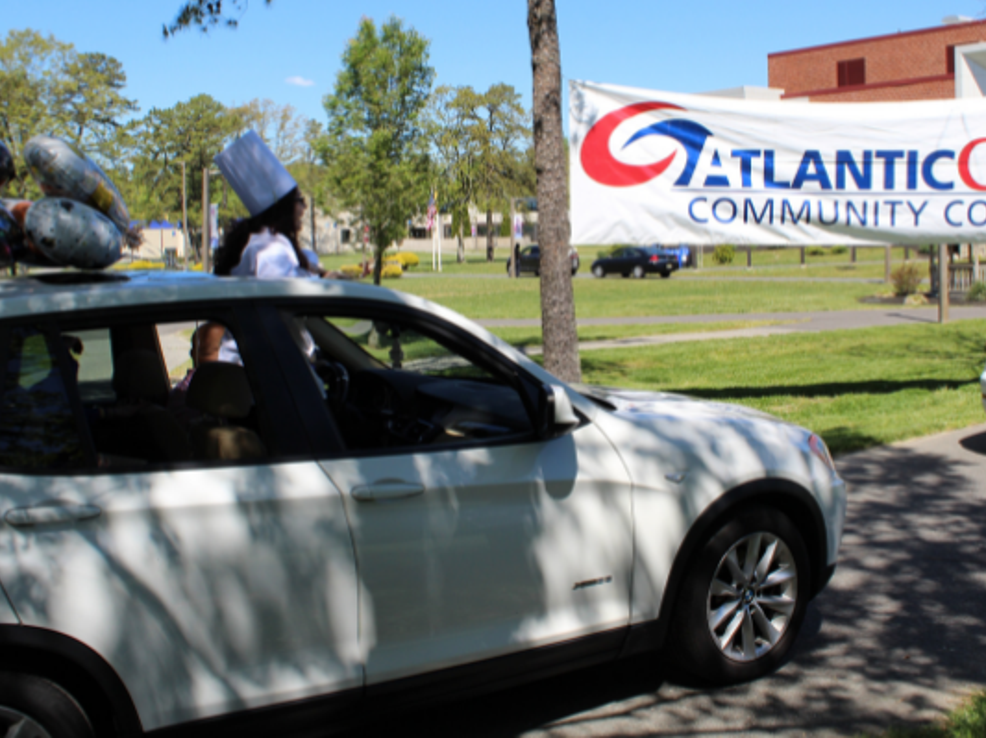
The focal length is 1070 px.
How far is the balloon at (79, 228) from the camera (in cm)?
394.9
